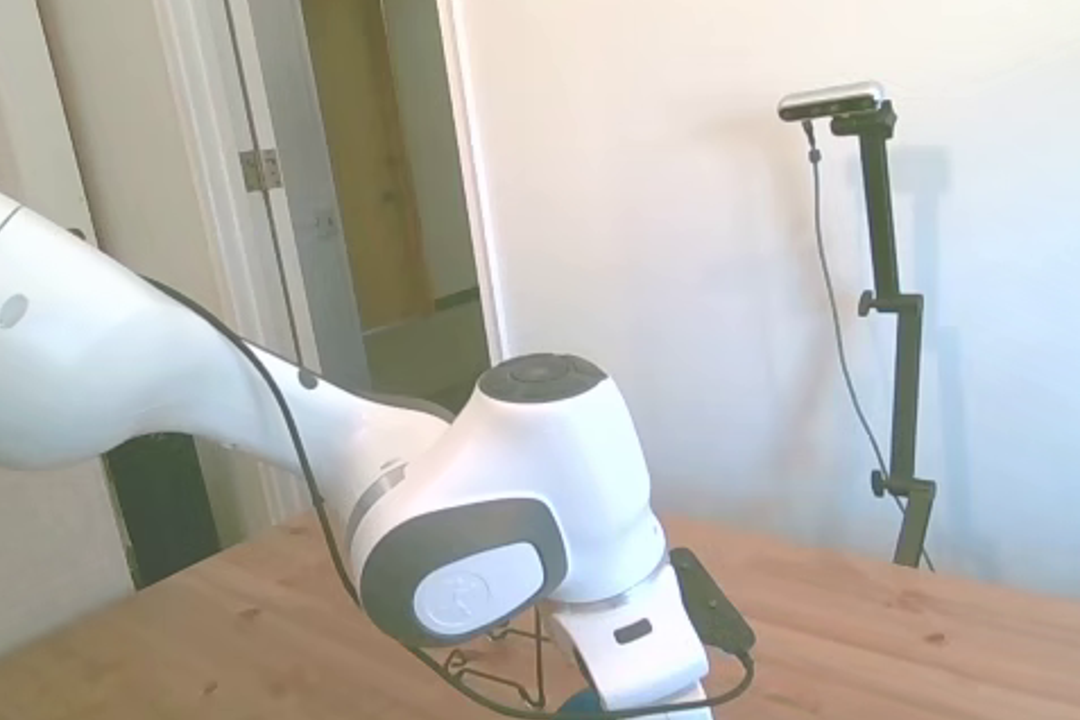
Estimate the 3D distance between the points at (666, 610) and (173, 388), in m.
0.292
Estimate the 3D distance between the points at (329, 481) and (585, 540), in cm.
17.1
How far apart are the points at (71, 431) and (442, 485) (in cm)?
17.5
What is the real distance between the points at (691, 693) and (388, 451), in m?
0.219
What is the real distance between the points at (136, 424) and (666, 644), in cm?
29.8
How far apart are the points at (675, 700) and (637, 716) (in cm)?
2.3
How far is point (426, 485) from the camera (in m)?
0.466
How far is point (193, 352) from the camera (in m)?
0.453
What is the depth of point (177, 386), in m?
0.448
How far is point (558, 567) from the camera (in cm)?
47.6
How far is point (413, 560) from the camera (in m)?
0.448
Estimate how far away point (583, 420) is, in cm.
46.8
